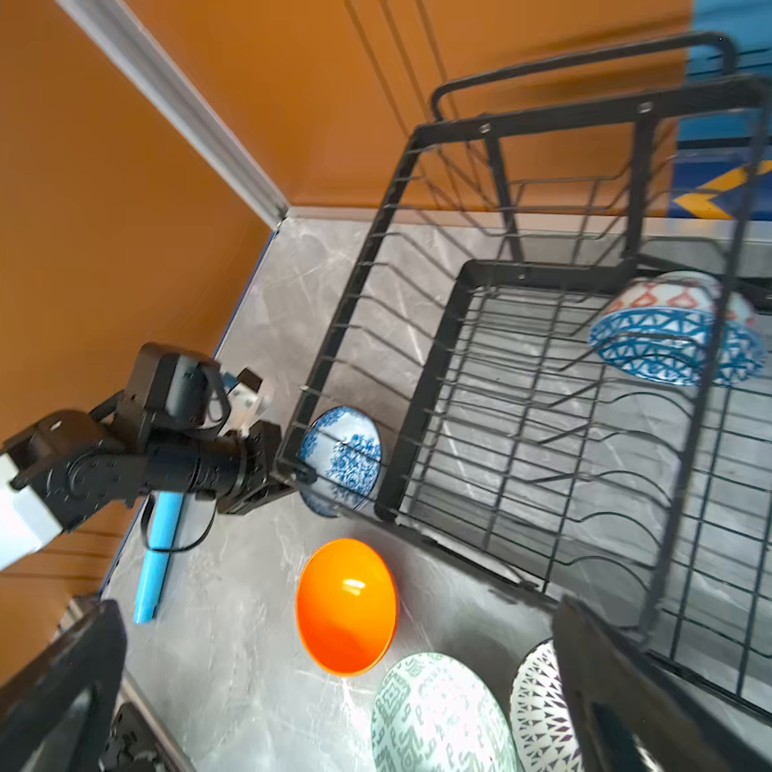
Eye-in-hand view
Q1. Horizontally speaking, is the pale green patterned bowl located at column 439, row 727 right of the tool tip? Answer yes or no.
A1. yes

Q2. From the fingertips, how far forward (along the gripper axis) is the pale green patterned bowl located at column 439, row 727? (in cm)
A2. 15.0 cm

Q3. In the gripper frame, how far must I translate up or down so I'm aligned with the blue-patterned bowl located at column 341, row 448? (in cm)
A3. 22.2 cm down

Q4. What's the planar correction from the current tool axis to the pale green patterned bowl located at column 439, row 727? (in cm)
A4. 9.5 cm to the right, 35.2 cm down

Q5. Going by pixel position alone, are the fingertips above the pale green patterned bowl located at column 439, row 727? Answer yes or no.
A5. yes

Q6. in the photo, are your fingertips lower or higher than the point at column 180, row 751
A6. higher

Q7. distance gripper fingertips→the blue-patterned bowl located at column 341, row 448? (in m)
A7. 0.429 m

